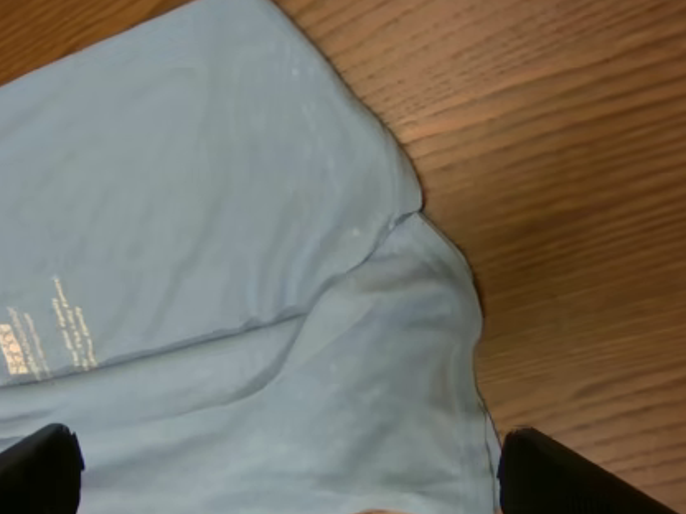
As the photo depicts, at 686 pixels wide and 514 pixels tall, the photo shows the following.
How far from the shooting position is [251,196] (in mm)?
314

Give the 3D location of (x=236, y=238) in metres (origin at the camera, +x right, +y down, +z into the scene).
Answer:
(-0.065, -0.012, 0.322)

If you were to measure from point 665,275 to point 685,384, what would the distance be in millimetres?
58

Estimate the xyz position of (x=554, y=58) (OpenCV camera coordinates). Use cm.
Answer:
(10.1, -9.6, 26.9)

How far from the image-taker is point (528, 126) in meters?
0.28

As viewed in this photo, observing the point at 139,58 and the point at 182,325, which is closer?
the point at 139,58

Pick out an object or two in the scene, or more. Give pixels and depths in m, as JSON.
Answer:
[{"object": "T-shirt", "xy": [145, 247], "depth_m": 0.335}]

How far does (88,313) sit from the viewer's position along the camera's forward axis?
35.5cm

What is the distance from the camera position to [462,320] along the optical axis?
304 mm

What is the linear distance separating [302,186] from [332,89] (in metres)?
0.06

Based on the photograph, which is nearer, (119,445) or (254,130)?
(254,130)

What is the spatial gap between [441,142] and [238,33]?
5.04 inches

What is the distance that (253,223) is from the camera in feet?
1.04

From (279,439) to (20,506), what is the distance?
11.17 inches

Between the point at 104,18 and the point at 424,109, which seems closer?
the point at 424,109

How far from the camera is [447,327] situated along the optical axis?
0.31 m

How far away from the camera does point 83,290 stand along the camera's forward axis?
1.155 ft

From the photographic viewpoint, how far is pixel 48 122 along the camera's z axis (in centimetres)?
33.1
